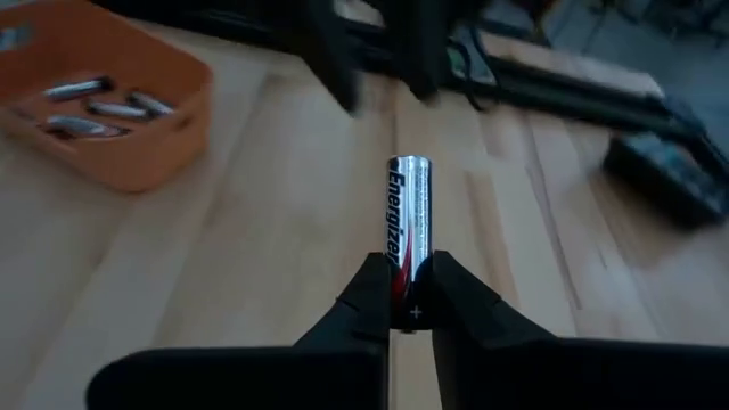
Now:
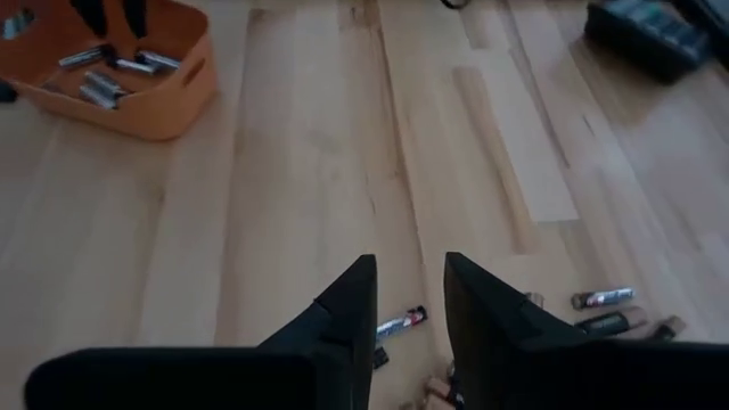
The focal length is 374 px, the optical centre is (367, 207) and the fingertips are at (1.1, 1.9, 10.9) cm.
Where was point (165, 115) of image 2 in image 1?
[137, 164]
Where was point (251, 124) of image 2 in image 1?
[233, 191]
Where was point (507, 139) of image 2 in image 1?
[513, 261]
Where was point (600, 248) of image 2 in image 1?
out of view
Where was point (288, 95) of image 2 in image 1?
[283, 167]
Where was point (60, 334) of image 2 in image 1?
out of view
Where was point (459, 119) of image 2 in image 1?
[464, 227]
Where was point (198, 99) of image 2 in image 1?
[180, 154]
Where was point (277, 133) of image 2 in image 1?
[259, 207]
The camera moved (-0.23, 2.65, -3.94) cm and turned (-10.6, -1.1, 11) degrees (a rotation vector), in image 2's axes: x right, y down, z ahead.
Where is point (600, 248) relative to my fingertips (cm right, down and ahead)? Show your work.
In image 1: out of view, so can't triangulate
Estimated depth: about 28.5 cm
Right of the camera: about 18.0 cm
Down from the camera: about 3.2 cm
From the fingertips = (right, down, depth) - fingertips = (18.0, 3.2, 28.5) - (1.1, 1.9, 10.9) = (16.9, 1.3, 17.6) cm
Would closing now pinch that exact spot? no
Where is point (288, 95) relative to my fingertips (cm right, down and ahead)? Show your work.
In image 1: (283, 167)
Lens distortion: small, but there's too little parallax to triangulate reliably
Estimated depth: about 33.3 cm
Right of the camera = (x - centre x) * depth / focal length = (288 - 367) * 33.3 / 374 = -7.0 cm
Down from the camera = (y - centre y) * depth / focal length = (95 - 207) * 33.3 / 374 = -10.0 cm
From the fingertips = (right, down, depth) - fingertips = (-7.0, -10.0, 33.3) - (1.1, 1.9, 10.9) = (-8.1, -11.9, 22.4) cm
Would closing now pinch that exact spot? no
